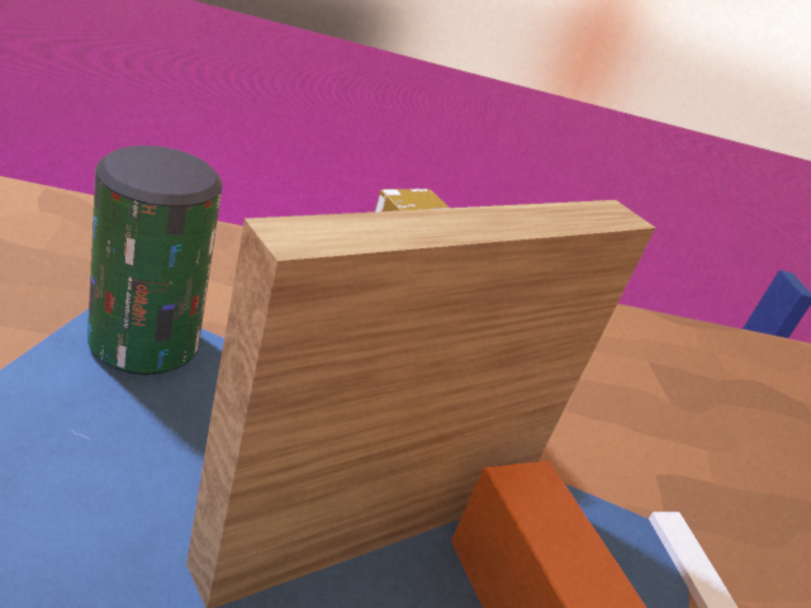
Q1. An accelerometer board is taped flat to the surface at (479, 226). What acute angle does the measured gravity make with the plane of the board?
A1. about 90 deg

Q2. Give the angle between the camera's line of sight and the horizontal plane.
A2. about 32 deg

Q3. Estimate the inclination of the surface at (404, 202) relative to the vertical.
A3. about 89 deg

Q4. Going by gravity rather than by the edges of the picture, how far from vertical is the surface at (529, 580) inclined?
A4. about 0 deg

